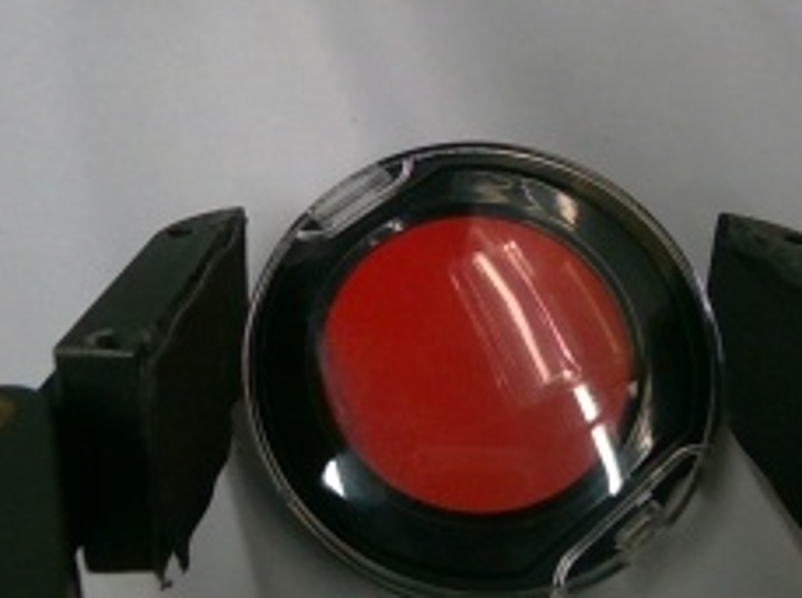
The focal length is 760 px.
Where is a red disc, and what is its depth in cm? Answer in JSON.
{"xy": [478, 351], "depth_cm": 10.0}
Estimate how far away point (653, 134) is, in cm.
12.4
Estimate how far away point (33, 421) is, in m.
0.063
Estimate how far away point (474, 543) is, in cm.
9.1
